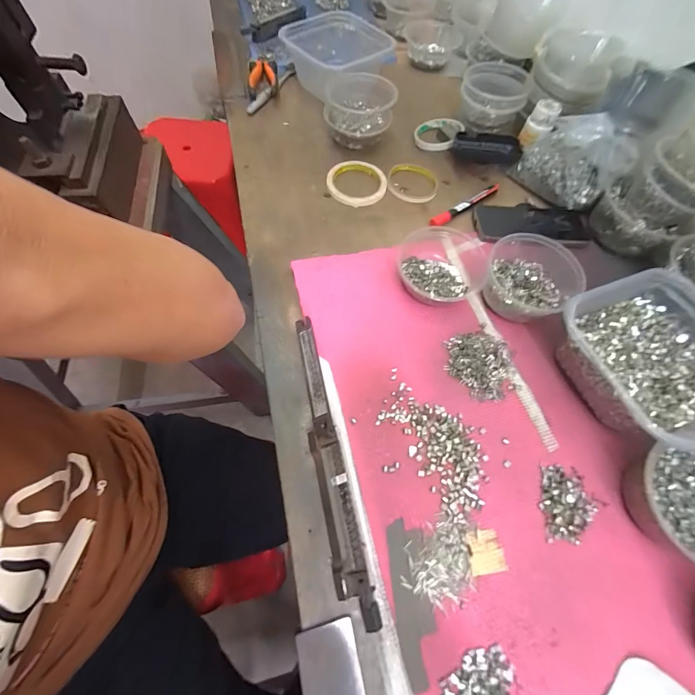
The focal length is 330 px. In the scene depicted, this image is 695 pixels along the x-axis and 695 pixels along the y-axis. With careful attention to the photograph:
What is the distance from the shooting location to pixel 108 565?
0.35 meters

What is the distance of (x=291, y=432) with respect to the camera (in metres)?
0.36

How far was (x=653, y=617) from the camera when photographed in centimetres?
29.3

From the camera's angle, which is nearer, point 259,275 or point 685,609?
point 685,609

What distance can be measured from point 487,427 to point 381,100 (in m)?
0.57

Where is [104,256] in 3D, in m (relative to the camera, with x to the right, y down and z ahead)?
(-0.085, -0.032, 0.115)

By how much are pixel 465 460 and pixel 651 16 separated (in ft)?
3.66

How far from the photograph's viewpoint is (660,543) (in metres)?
0.32

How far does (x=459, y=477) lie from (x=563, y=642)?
15.1 cm

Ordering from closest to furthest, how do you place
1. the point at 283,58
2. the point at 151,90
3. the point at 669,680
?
the point at 669,680 → the point at 283,58 → the point at 151,90

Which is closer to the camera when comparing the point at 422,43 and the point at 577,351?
the point at 577,351

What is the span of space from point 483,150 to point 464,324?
351mm

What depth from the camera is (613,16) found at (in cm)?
75.8

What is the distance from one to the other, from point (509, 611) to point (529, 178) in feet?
1.95

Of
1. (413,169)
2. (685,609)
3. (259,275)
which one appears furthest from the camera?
(413,169)

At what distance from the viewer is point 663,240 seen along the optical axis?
443 millimetres

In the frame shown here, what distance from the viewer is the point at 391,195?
1.765ft

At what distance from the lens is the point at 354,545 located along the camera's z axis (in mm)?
302

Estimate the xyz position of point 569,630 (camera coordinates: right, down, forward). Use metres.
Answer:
(0.195, 0.249, 0.289)

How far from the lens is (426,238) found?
1.558ft

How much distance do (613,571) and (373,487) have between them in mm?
236

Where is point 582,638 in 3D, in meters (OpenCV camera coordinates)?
(0.205, 0.254, 0.286)

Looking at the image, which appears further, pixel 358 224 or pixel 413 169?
pixel 413 169
